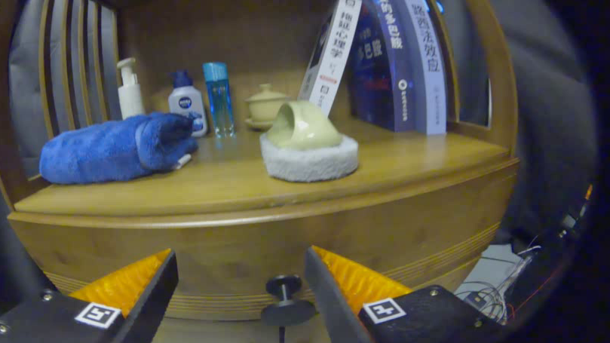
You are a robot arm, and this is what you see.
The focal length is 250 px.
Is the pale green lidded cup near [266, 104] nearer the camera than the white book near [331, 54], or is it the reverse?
white book
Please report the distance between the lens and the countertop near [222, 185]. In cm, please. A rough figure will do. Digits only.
18
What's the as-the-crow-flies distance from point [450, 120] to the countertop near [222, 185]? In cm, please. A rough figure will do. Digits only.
31
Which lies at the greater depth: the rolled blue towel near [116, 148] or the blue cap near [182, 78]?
blue cap
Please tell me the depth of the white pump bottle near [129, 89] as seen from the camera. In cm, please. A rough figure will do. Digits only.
32
